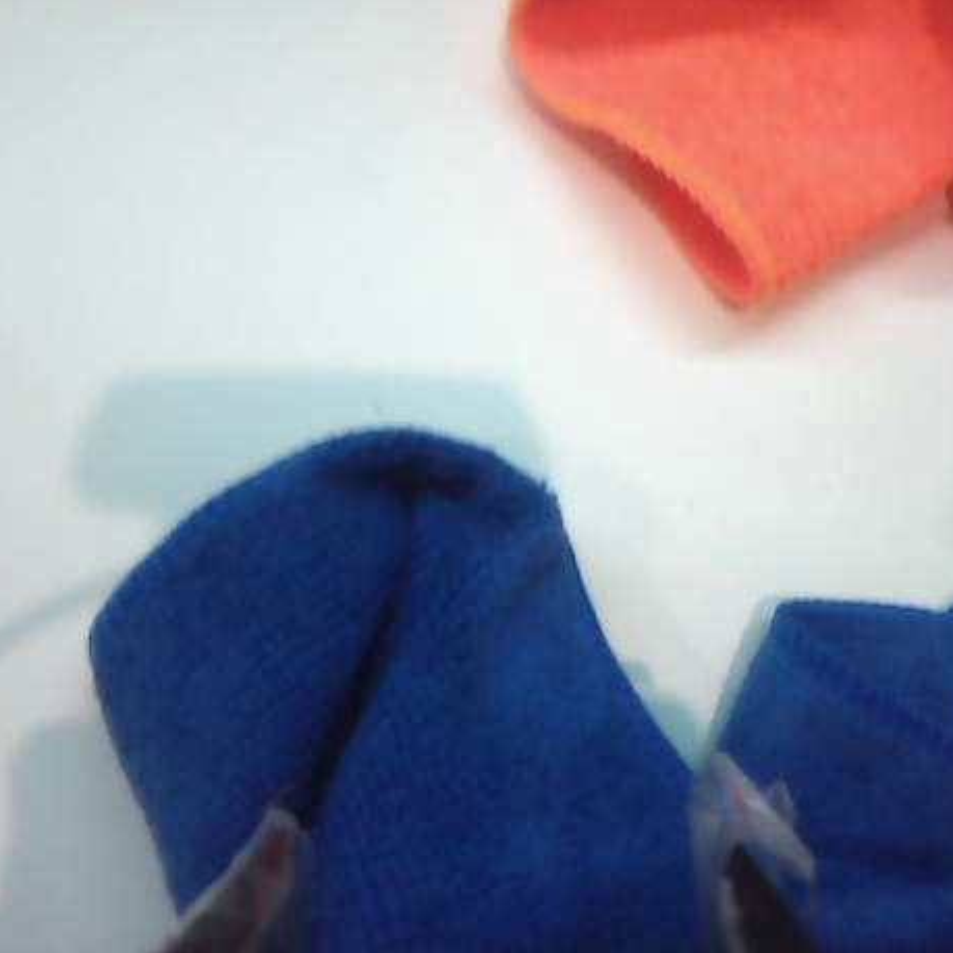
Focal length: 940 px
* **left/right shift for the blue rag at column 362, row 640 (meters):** 0.028 left
